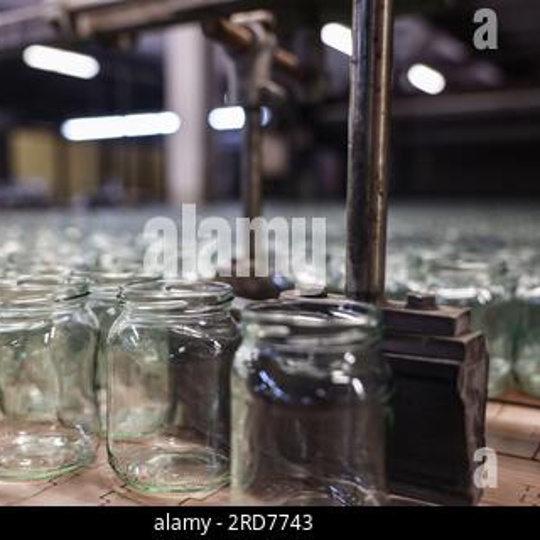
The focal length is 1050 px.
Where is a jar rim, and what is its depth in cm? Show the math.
Location: (314, 313)
Edges: (243, 311), (380, 316)
Size in the image = √((380 - 243)² + (316 - 311)²) = 137 px
Physical size ≈ 7.7 cm
Distance from the camera = focal length · physical size / size in the image = 1050 · 7.7 / 137 = 59.0 cm
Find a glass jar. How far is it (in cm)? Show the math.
Location: (171, 385)
Edges: (166, 491), (176, 280)
Size in the image = √((176 - 166)² + (491 - 280)²) = 211 px
Physical size ≈ 13.9 cm
Distance from the camera = focal length · physical size / size in the image = 1050 · 13.9 / 211 = 69.2 cm
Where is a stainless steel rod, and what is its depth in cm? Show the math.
Location: (252, 166)
Edges: (252, 107), (252, 255)
Size in the image = 255 - 107 = 148 px
Physical size ≈ 11.8 cm
Distance from the camera = focal length · physical size / size in the image = 1050 · 11.8 / 148 = 83.7 cm
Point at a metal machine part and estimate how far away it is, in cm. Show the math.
Location: (436, 402)
Edges: (429, 297), (441, 503)
Size in the image = √((441 - 429)² + (503 - 297)²) = 206 px
Physical size ≈ 11.6 cm
Distance from the camera = focal length · physical size / size in the image = 1050 · 11.6 / 206 = 59.1 cm
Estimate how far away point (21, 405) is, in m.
0.78
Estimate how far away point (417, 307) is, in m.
0.61
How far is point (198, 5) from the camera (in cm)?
79.4
